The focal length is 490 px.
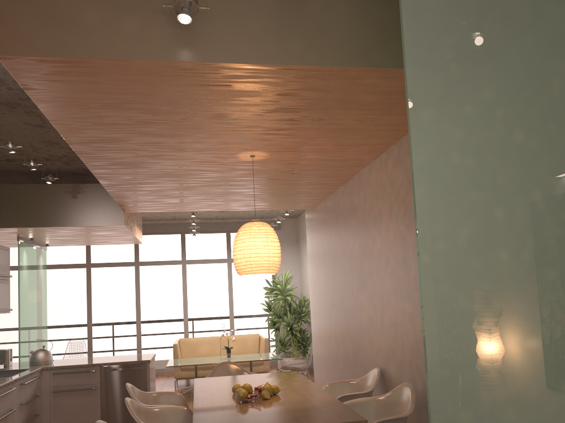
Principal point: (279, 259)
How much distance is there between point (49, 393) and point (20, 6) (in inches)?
173

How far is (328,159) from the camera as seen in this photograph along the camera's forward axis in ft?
14.5

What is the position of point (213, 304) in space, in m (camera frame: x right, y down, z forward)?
(-1.48, 1.03, 10.98)

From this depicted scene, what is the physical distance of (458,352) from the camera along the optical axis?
149cm

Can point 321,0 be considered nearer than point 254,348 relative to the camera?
Yes

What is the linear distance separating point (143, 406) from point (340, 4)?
3.17 m

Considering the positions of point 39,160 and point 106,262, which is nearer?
point 39,160

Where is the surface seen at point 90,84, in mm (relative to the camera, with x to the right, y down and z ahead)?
(-1047, -968, 2702)

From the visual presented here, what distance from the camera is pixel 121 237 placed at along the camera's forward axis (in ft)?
25.0

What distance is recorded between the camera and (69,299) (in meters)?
10.5

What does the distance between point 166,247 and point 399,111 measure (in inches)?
327

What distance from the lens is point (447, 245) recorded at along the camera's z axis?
4.96 ft

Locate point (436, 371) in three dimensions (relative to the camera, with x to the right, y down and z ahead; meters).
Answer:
(0.48, 0.34, 1.47)

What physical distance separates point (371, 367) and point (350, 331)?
0.68 metres

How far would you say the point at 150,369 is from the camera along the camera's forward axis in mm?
5876

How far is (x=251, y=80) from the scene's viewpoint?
9.00ft

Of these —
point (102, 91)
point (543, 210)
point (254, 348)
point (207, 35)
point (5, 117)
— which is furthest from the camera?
point (254, 348)

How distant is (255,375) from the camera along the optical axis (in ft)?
15.6

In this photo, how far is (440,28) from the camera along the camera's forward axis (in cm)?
157

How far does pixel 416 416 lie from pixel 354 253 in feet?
6.26

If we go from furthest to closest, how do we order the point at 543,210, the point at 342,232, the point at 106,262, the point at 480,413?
the point at 106,262 > the point at 342,232 > the point at 543,210 > the point at 480,413

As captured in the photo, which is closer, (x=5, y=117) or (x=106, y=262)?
(x=5, y=117)

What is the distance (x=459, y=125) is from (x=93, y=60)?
1838mm
